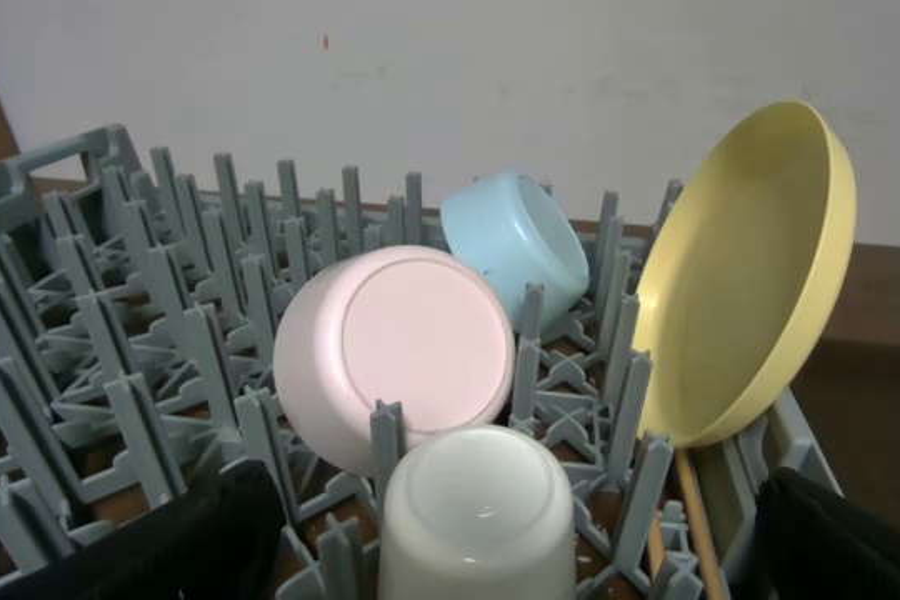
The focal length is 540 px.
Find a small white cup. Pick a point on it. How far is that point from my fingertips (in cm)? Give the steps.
Where the fingertips would meet: pixel (514, 492), depth ≈ 9.5 cm
Small white cup: pixel (479, 505), depth ≈ 15.6 cm
Ahead = object depth − fingertip depth = 15.6 − 9.5 = 6.1 cm
Right of the fingertips ≈ -1.1 cm
Down from the fingertips ≈ 2.5 cm
Total distance = √(ahead² + right² + down²) = √(6.1² + (-1.1)² + 2.5²) = 6.7 cm
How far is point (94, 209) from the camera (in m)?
0.44
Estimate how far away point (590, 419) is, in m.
0.33
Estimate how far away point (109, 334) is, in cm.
26.9
